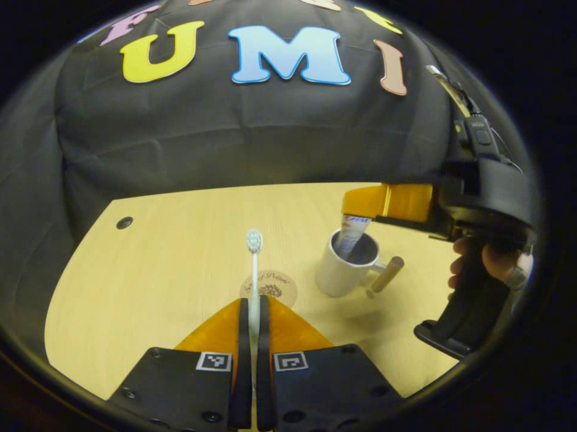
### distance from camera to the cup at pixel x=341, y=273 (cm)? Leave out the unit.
25.8

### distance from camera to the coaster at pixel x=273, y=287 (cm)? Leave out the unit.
30.9

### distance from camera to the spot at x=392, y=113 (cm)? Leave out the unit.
57.1

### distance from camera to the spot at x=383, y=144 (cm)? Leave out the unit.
68.0

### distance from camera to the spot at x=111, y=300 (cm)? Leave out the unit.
21.7

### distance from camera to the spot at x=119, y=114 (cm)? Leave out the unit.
39.1

